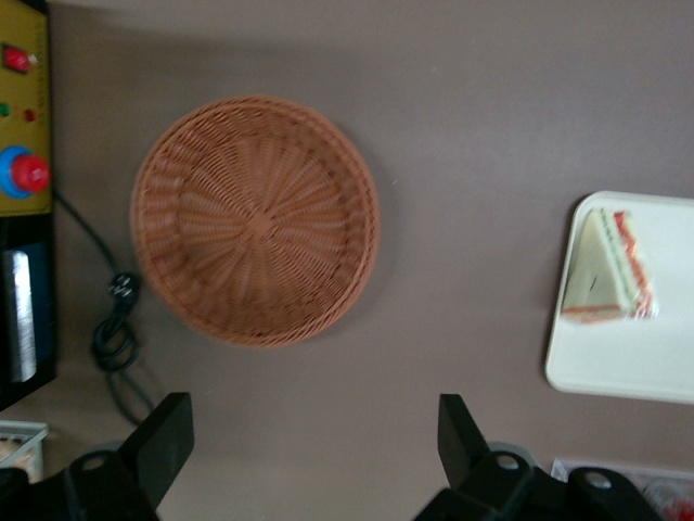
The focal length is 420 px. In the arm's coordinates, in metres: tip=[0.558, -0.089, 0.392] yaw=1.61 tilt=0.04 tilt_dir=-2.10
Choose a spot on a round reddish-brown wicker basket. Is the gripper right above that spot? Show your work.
Round reddish-brown wicker basket: pixel (256, 223)
Spot straight below the gripper: (348, 267)
Error right in the picture ≈ -0.116 m
Error up in the picture ≈ 0.054 m
Picture right, in the arm's axes = (cos(yaw), sin(yaw)) = (cos(1.61), sin(1.61)) = (-0.039, 0.999)
Picture up, in the arm's axes = (-sin(yaw), cos(yaw)) = (-0.999, -0.039)
Move = error right × picture right + error up × picture up = -0.116 × (-0.039, 0.999) + 0.054 × (-0.999, -0.039) = (-0.049, -0.118) m
New position = tip + move = (0.558, -0.089) + (-0.049, -0.118) = (0.509, -0.207) m
Length of the move = √((-0.049)² + (-0.118)²) = 0.128 m
Lined up (within 0.02 m)? 0.128 ≥ 0.02, so no
